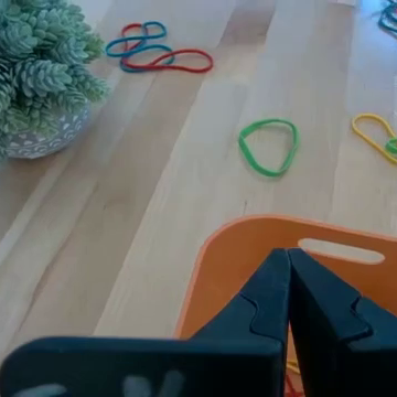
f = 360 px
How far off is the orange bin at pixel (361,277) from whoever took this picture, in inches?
It's about 8.1 in away.
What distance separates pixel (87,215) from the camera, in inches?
11.3 in, roughly.
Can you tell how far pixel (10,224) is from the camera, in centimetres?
Looks like 28.8 cm.
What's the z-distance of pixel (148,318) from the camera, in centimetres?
Looks like 24.1 cm.
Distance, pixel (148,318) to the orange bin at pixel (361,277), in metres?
0.139 m or so.
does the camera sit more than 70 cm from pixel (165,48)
No.
